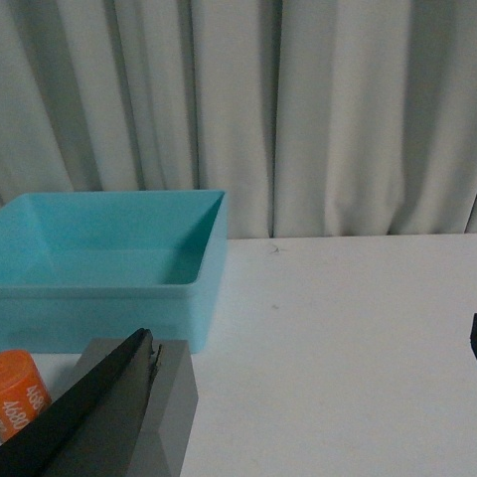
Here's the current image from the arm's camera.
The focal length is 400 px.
Lateral offset, tool tip to the orange cylinder at (x=7, y=385), in cm? Positive means right.
Answer: -21.8
In the wrist cam view, is the orange cylinder at (x=7, y=385) up or down from where the gripper points, and by how much, in cm? Count down as positive.
Answer: +19.0
What's the approach distance from the fingertips to the orange cylinder at (x=7, y=385), in cm?
Answer: 14.2
